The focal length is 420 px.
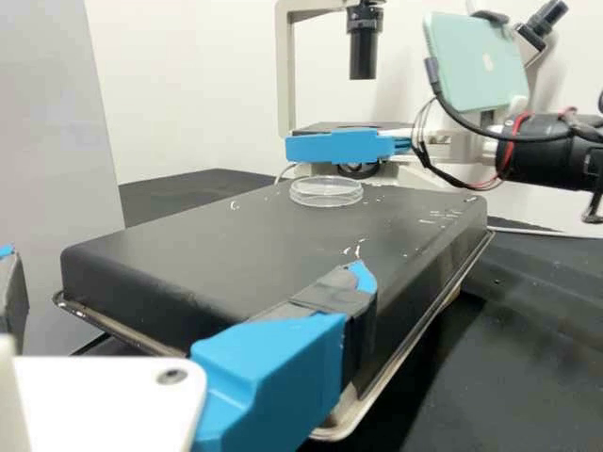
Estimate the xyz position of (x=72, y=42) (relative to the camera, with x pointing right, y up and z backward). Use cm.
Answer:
(-18.7, 15.2, -35.2)

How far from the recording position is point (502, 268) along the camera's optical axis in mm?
532

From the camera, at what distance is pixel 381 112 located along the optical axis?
0.852 meters

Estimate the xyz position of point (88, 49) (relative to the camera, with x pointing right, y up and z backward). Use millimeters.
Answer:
(-180, 153, -365)

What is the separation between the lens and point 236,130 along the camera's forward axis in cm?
110.4

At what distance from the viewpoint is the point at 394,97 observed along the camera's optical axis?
830 mm

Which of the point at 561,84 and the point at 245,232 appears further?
the point at 561,84

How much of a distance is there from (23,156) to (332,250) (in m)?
0.251

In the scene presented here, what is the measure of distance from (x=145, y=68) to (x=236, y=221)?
0.790 meters

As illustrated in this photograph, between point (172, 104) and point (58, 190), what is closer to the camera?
point (58, 190)

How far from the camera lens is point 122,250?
333 millimetres

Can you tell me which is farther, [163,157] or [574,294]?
[163,157]

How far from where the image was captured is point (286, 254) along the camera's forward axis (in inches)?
12.61

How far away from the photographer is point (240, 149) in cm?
111.4

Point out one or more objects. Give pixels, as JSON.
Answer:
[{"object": "clear round plastic petri dish", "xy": [324, 190]}]

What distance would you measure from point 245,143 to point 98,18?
413 millimetres

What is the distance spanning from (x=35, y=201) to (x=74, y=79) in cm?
10.7

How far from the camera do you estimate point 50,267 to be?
0.362m
